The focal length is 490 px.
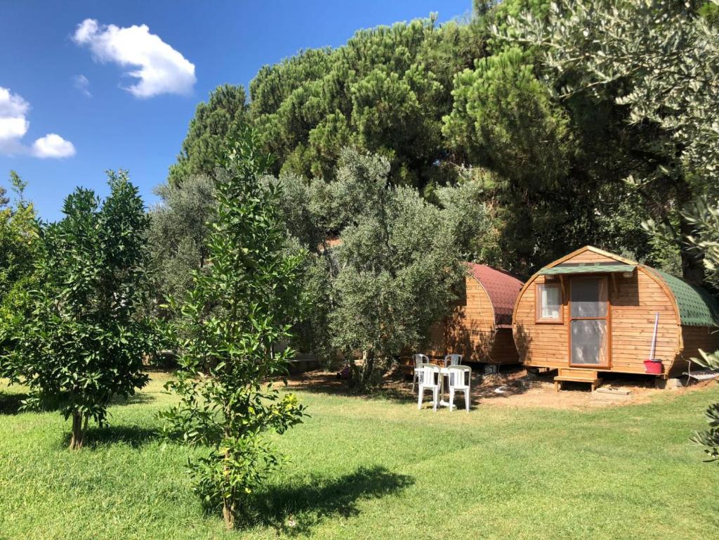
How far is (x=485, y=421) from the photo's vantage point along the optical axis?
405 inches

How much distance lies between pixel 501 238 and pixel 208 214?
39.1ft

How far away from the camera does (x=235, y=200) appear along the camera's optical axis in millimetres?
4746

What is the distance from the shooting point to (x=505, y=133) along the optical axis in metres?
15.6

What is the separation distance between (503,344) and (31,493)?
15.1 metres

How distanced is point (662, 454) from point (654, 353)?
6.76 m

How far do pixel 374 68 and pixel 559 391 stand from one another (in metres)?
15.2

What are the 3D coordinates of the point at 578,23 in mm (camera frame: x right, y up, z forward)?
(1381, 1553, 3113)

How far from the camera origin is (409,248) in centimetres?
1358

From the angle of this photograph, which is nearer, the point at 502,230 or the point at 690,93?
the point at 690,93

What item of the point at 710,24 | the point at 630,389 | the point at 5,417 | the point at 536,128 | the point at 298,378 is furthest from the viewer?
the point at 298,378

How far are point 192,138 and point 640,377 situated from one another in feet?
95.5

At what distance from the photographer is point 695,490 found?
5520 millimetres

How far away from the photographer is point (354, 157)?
15297mm

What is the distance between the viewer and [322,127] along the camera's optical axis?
69.7 feet

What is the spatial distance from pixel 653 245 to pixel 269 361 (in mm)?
22130

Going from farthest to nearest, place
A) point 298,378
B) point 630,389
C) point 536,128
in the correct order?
point 298,378
point 536,128
point 630,389

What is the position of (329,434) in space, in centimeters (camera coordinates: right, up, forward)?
(-52, -284, 854)

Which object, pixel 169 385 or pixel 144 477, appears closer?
pixel 169 385

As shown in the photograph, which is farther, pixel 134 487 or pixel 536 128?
pixel 536 128

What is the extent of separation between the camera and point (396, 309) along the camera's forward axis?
13336 mm

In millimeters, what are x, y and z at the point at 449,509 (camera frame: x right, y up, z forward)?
(912, -2435, 5023)

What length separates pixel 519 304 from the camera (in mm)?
15609
